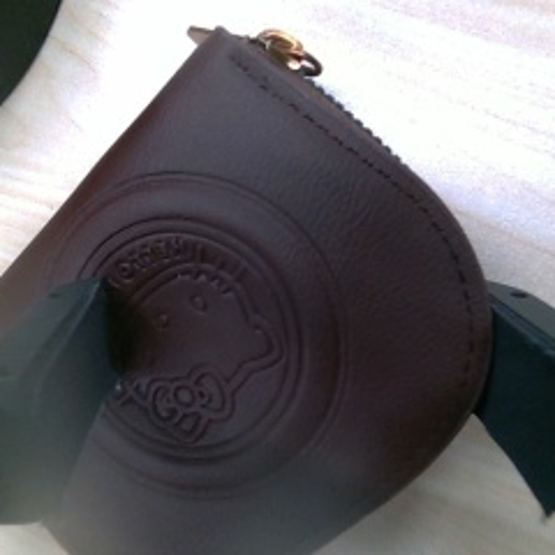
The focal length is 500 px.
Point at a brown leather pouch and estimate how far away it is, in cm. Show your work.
Pixel: (278, 250)
Edges: (65, 206), (396, 491)
Span in the image = sqrt((396 - 65)**2 + (491 - 206)**2) = 437 px
Physical span ~ 8.4 cm
Distance = focal length * physical span / span in the image = 500 * 8.4 / 437 = 9.6 cm
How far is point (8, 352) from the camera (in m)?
0.07
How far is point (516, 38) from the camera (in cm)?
9.9
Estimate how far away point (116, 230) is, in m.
0.10
